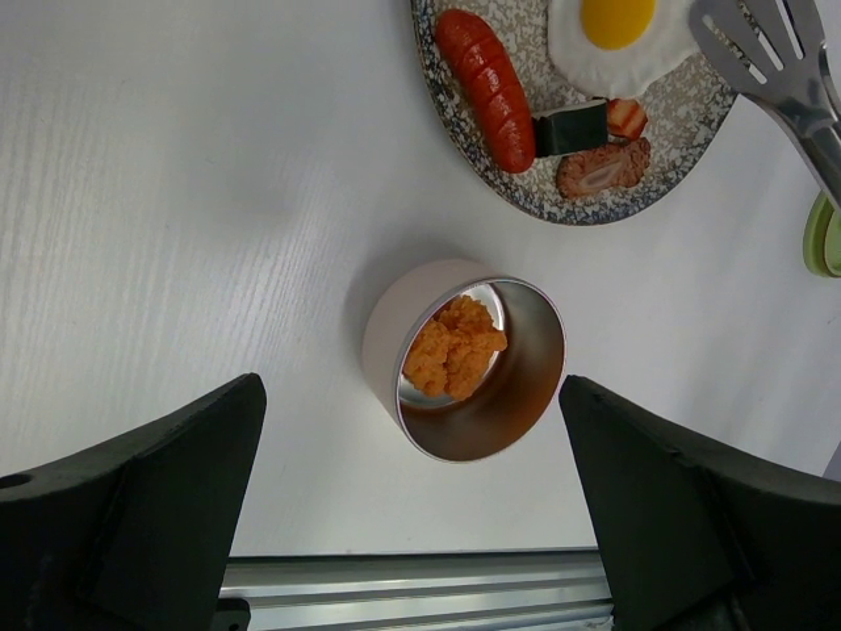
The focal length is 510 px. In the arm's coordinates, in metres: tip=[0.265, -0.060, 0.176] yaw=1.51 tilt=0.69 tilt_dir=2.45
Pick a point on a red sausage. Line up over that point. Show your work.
Red sausage: at (475, 53)
Going straight down, the gripper lands at: (290, 269)
Offset right in the picture: about 0.093 m
Offset up in the picture: about 0.113 m
Picture right, in the arm's axes = (cos(yaw), sin(yaw)) = (cos(1.51), sin(1.51)) = (0.061, 0.998)
Picture up, in the arm's axes = (-sin(yaw), cos(yaw)) = (-0.998, 0.061)
Move = offset right * picture right + offset up * picture up = 0.093 * (0.061, 0.998) + 0.113 * (-0.998, 0.061) = (-0.107, 0.100) m
Goal = tip + move = (0.265, -0.060) + (-0.107, 0.100) = (0.158, 0.040) m
Distance to move = sqrt((-0.107)^2 + 0.100^2) = 0.146 m
Lined up to begin with (within 0.02 m)? 0.146 >= 0.02, so no
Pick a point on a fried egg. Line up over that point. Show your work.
Fried egg: at (611, 46)
Going straight down, the gripper lands at: (290, 269)
Offset right in the picture: about 0.178 m
Offset up in the picture: about 0.123 m
Picture right, in the arm's axes = (cos(yaw), sin(yaw)) = (cos(1.51), sin(1.51)) = (0.061, 0.998)
Picture up, in the arm's axes = (-sin(yaw), cos(yaw)) = (-0.998, 0.061)
Move = offset right * picture right + offset up * picture up = 0.178 * (0.061, 0.998) + 0.123 * (-0.998, 0.061) = (-0.112, 0.185) m
Goal = tip + move = (0.265, -0.060) + (-0.112, 0.185) = (0.153, 0.125) m
Distance to move = sqrt((-0.112)^2 + 0.185^2) = 0.216 m
Lined up to begin with (within 0.02 m)? 0.216 >= 0.02, so no
